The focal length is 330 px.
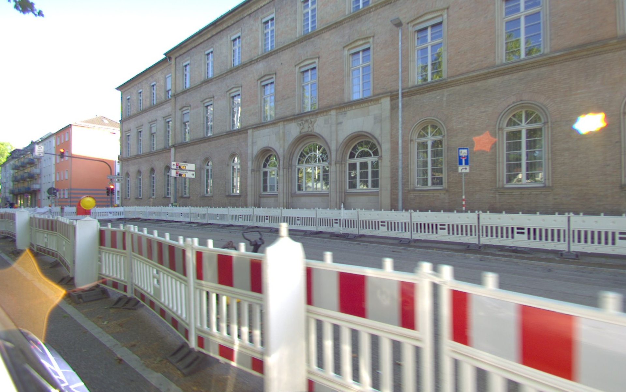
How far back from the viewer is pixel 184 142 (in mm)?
26593

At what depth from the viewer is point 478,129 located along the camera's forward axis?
11.9m

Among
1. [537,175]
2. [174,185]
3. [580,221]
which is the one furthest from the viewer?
[174,185]

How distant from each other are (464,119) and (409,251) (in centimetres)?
546

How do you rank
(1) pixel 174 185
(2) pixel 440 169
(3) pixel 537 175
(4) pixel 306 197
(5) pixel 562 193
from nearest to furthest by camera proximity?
(5) pixel 562 193 → (3) pixel 537 175 → (2) pixel 440 169 → (4) pixel 306 197 → (1) pixel 174 185

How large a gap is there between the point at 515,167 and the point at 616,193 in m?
2.81

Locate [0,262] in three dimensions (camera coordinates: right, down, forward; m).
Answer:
(-7.54, 1.60, 7.97)

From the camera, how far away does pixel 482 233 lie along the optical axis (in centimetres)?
1175

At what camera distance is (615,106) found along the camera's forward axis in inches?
374

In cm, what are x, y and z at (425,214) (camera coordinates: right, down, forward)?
(397, 63, 1100)

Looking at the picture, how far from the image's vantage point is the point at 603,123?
380 inches

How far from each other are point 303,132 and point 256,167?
437 cm

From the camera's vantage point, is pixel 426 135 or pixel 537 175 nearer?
pixel 537 175

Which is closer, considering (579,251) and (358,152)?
(579,251)

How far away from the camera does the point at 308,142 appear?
17.8m

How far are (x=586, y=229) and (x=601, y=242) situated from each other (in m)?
0.40

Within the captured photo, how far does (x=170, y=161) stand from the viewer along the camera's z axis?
1108 inches

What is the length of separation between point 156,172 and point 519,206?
92.6ft

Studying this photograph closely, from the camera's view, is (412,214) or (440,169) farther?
(440,169)

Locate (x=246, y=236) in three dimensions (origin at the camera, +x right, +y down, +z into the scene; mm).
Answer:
(-2851, 1888, 15069)

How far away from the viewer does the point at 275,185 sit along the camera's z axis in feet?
64.3

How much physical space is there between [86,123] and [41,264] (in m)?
50.8

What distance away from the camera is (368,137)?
15.1 metres
